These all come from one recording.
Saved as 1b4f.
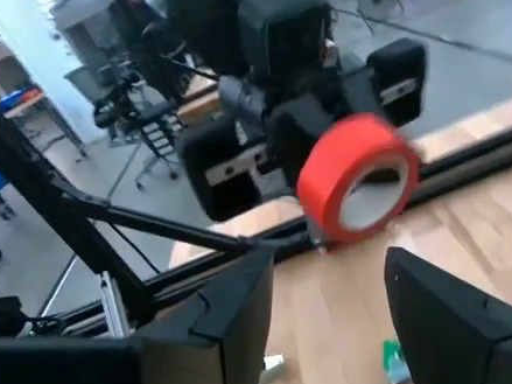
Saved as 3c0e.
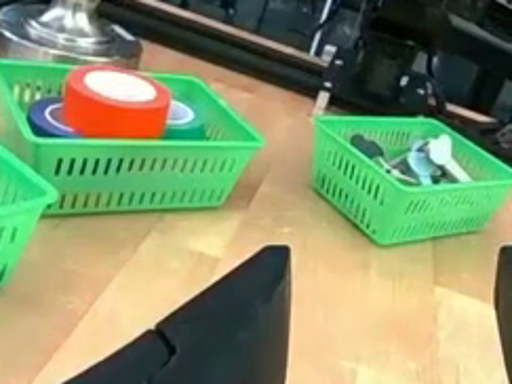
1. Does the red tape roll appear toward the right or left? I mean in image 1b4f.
Right.
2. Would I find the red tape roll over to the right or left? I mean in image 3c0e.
Left.
